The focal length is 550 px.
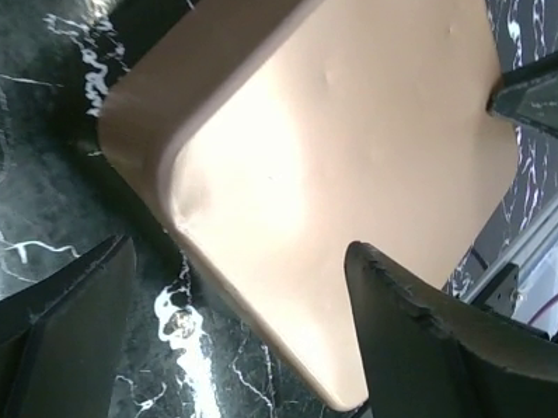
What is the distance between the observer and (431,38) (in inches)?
9.33

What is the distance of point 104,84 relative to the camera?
0.208m

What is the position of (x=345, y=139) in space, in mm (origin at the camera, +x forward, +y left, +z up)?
(216, -26, 27)

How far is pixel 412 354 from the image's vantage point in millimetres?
98

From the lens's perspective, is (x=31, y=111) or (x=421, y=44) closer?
(x=31, y=111)

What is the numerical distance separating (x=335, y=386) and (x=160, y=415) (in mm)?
92

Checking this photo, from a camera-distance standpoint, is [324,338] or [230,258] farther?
[324,338]

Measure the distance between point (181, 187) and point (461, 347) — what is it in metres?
0.110

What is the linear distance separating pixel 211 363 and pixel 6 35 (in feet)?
0.634

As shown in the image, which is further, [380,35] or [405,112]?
[405,112]

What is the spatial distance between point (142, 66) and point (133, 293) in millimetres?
102

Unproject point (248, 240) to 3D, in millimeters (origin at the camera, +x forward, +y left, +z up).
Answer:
(196, 11, -11)

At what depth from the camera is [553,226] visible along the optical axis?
2.309 ft

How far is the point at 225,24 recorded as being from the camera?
199mm

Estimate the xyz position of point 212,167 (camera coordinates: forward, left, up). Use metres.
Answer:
(0.176, 0.022, 0.014)

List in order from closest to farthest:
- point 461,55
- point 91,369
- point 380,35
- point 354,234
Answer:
point 91,369 < point 380,35 < point 354,234 < point 461,55

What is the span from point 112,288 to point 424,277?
192mm

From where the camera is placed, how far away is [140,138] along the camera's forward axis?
0.175m

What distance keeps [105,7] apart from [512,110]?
0.204m

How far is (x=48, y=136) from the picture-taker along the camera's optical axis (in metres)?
0.197

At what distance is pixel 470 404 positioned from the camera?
0.244 feet

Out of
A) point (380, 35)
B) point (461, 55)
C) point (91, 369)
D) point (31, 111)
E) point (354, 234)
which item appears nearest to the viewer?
point (91, 369)

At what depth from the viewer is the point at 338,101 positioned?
20.7 centimetres
